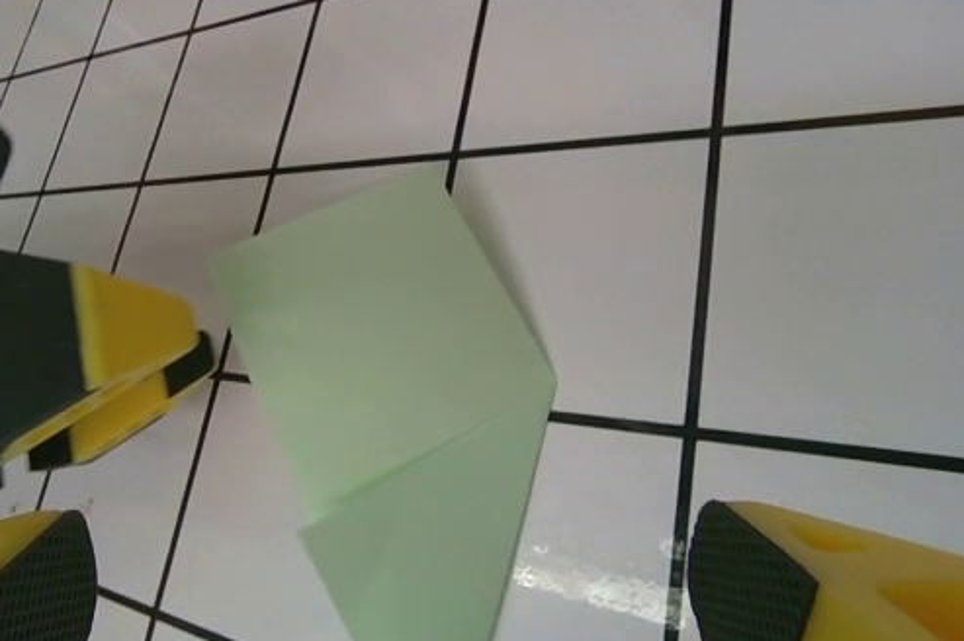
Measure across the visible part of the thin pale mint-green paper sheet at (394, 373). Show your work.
Physical size ≈ 16.8 cm
Edges: (329, 208), (494, 624)
Size in pixels = sqrt((494 - 329)^2 + (624 - 208)^2) = 448 px
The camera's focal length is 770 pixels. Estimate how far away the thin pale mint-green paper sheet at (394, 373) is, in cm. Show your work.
Depth = focal length * physical size / size in pixels = 770 * 16.8 / 448 = 28.9 cm
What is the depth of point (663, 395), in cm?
23.5
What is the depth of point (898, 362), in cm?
20.5
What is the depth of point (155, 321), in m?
0.229
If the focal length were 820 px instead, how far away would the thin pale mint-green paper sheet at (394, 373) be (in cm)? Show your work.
Depth = focal length * physical size / size in pixels = 820 * 16.8 / 448 = 30.8 cm
